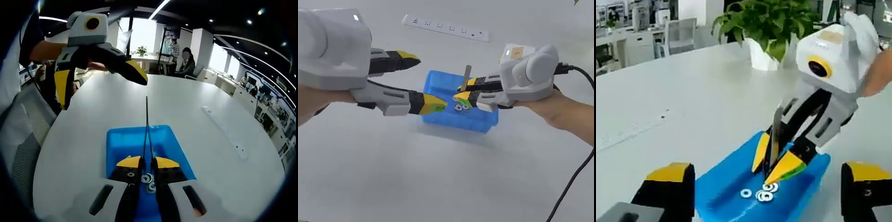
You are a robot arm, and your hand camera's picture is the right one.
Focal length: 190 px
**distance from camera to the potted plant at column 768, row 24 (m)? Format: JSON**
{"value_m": 0.590}

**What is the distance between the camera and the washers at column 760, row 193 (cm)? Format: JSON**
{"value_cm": 25.5}

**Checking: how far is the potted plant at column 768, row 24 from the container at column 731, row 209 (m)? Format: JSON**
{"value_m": 0.561}

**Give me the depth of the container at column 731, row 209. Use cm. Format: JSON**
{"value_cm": 23.6}

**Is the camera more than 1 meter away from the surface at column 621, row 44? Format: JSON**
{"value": true}

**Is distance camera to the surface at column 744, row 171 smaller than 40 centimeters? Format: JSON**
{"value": true}

